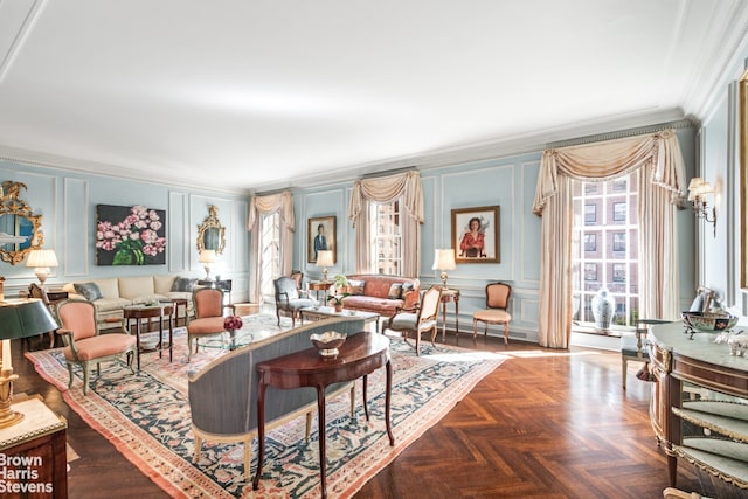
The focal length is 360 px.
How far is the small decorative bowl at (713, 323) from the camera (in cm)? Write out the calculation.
Opposite edges: (683, 321), (737, 321)
Physical span ≈ 32.4 cm
Span in the image = 737 - 683 = 54 px
Distance = focal length × physical span / span in the image = 360 × 32.4 / 54 = 216.0 cm
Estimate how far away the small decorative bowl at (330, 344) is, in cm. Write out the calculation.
Opposite edges: (310, 338), (346, 338)
Physical span ≈ 20.2 cm
Span in the image = 346 - 310 = 36 px
Distance = focal length × physical span / span in the image = 360 × 20.2 / 36 = 202.0 cm
